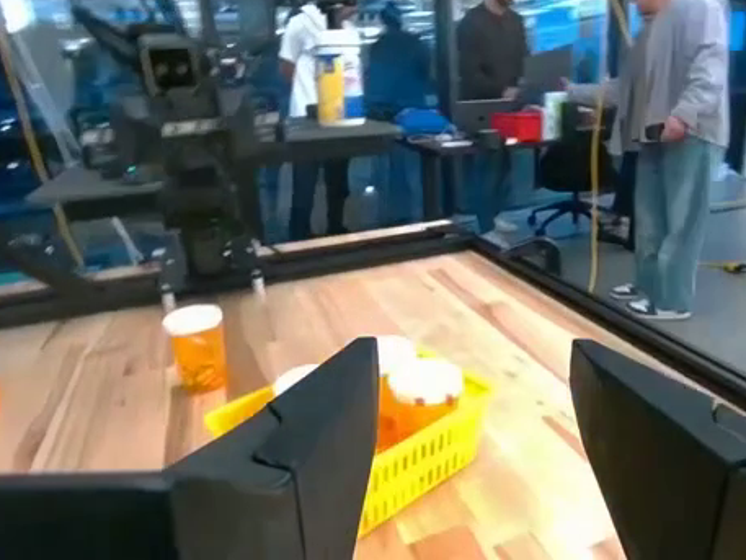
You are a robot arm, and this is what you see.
gripper pushed 100 millimetres where it points... still short of the basket at column 417, row 464?
[A] Yes
[B] No
A

Is the basket at column 417, row 464 sitting left or right of the fingertips?
[A] left
[B] right
A

